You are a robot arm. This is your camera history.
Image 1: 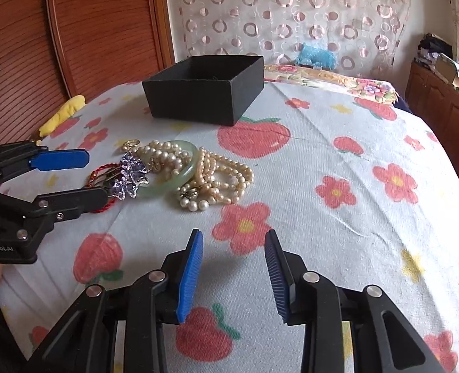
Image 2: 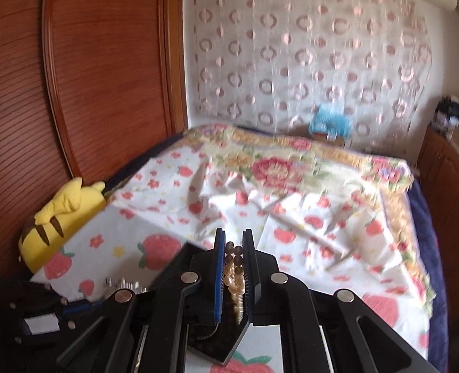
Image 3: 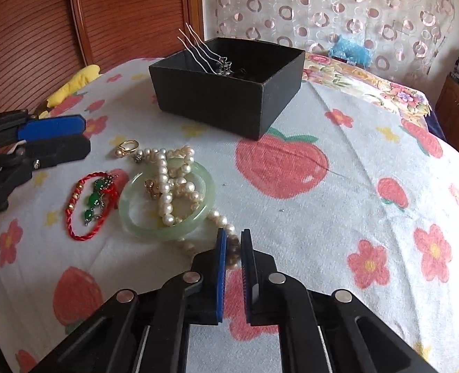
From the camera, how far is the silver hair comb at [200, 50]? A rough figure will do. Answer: 0.23 m
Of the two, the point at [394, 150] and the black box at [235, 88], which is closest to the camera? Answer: the black box at [235, 88]
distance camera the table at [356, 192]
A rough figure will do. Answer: 0.15 m
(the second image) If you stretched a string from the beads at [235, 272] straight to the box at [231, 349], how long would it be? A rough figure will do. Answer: 0.13 m
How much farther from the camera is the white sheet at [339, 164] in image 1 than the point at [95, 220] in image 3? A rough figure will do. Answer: 0.04 m
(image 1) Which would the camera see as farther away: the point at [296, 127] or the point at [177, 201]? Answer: the point at [296, 127]
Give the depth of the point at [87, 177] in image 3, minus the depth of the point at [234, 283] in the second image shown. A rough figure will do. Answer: 0.05 m
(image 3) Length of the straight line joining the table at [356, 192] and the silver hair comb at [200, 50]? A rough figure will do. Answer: 0.24 m
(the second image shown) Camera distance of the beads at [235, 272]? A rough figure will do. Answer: 0.12 m
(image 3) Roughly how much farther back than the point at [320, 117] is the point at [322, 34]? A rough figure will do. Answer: 1.23 m
